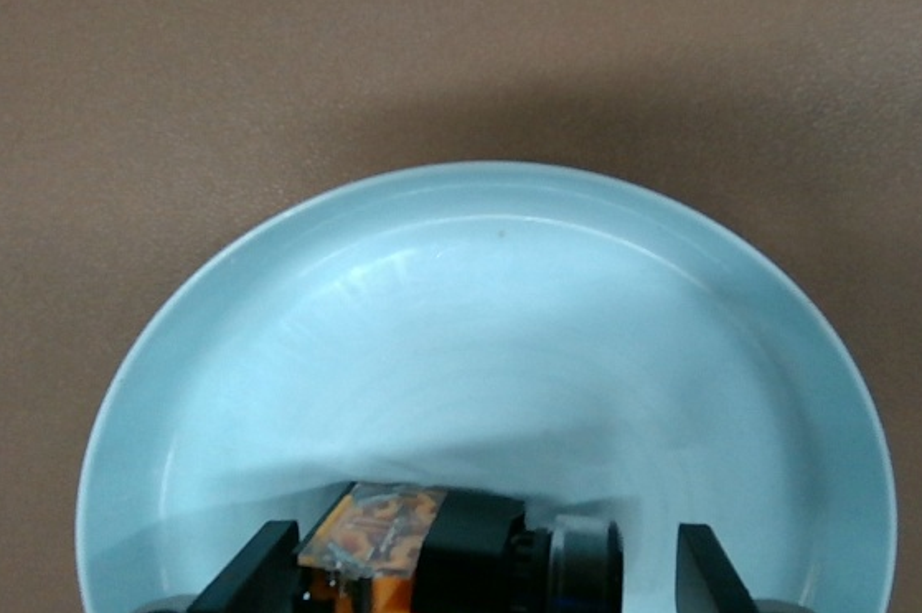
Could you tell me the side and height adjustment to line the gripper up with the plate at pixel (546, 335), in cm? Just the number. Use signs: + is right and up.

[+1, +6]

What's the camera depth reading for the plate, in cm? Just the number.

15

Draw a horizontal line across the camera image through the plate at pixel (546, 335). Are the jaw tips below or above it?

below

